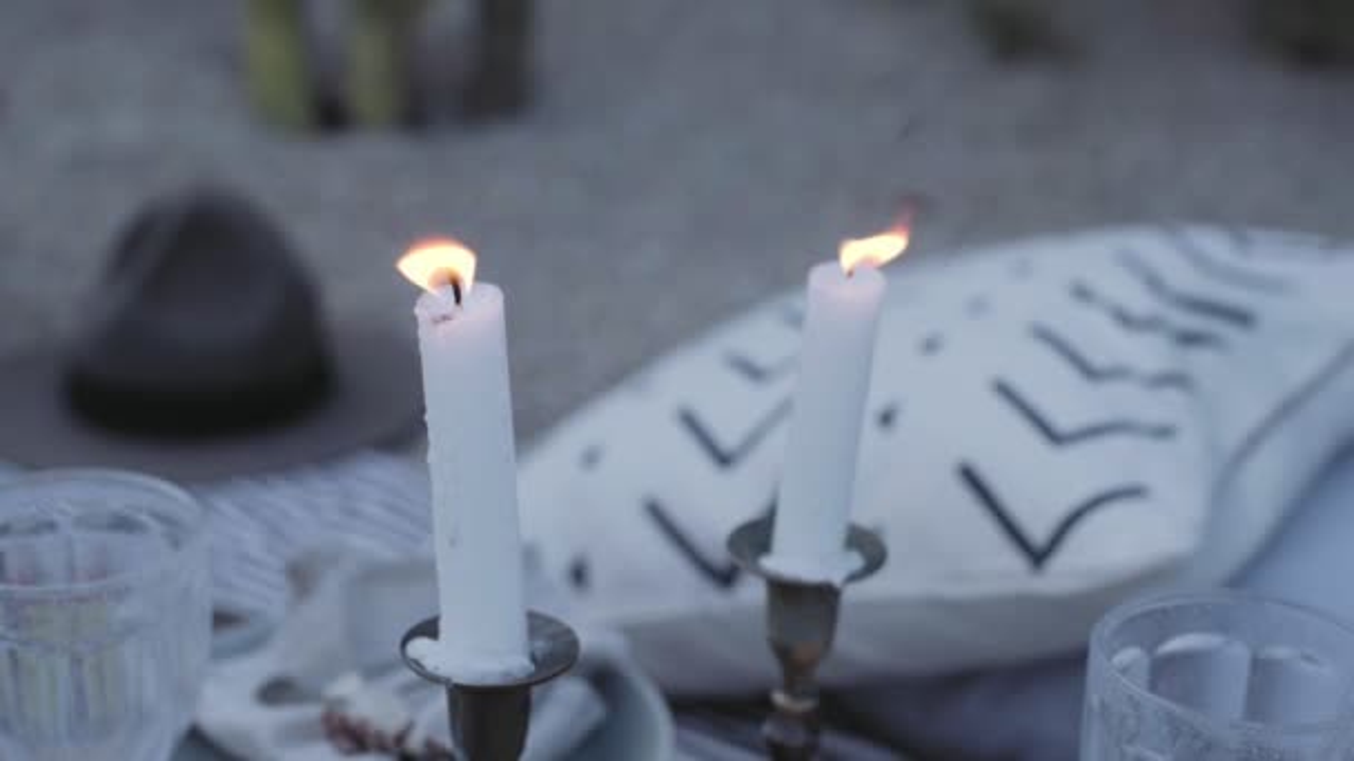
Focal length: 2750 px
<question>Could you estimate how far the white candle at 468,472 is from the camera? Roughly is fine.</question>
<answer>72 centimetres</answer>
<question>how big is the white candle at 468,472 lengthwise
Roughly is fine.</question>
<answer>12 centimetres</answer>
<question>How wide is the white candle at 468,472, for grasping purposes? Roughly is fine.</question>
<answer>2 centimetres</answer>
